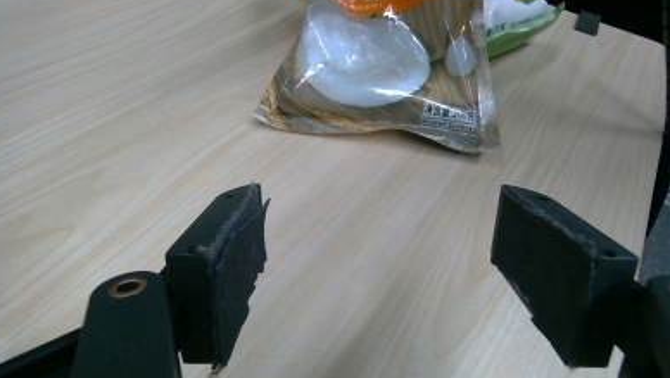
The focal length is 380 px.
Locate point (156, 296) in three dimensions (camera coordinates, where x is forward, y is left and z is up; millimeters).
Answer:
(65, 31, -18)

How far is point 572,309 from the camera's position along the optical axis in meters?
0.072

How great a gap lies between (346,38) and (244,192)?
17.2 centimetres

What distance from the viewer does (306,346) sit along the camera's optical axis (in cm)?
15.3

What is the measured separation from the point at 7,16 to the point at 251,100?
0.209 m

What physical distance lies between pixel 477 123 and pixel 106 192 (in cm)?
21.0

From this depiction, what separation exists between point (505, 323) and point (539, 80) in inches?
8.44

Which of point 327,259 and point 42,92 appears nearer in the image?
point 327,259

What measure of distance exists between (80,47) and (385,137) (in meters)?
0.228

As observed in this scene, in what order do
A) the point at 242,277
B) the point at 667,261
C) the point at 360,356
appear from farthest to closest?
the point at 667,261 → the point at 360,356 → the point at 242,277

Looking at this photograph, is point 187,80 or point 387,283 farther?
point 187,80

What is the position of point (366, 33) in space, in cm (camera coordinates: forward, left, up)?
(23.9, -2.1, 10.0)

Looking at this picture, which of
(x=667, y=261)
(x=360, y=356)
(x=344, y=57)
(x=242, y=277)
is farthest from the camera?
(x=667, y=261)

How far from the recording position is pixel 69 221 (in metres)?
0.182

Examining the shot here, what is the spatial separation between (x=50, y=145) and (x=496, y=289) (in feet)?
0.812

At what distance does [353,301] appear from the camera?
6.54 inches

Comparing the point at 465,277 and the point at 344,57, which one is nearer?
the point at 465,277

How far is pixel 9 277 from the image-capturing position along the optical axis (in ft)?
0.535

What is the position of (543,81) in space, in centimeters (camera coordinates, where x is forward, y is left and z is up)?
(29.1, -16.6, 8.5)

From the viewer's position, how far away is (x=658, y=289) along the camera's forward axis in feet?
0.204

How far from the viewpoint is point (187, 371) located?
14.0cm

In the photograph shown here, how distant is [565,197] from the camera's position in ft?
0.703

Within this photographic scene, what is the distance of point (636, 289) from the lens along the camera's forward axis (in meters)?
0.067
